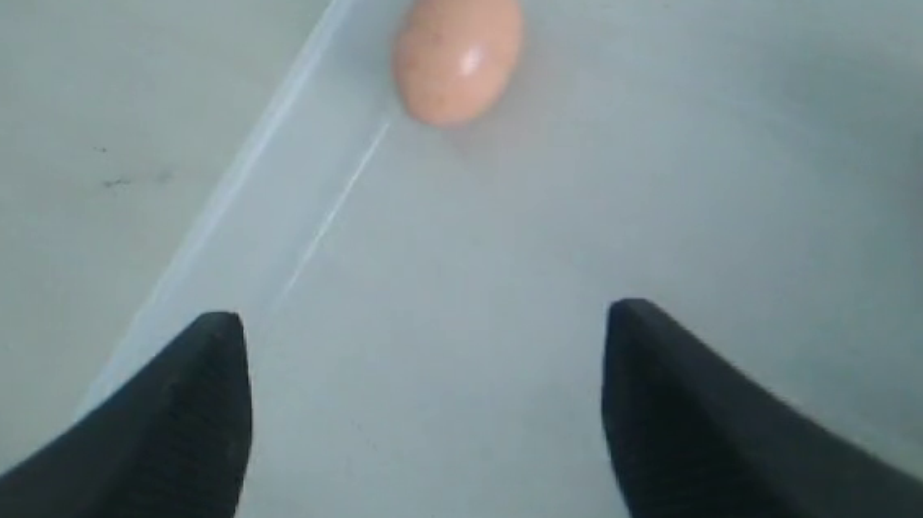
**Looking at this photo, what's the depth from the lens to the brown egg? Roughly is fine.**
~0.26 metres

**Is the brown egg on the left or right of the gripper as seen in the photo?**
right

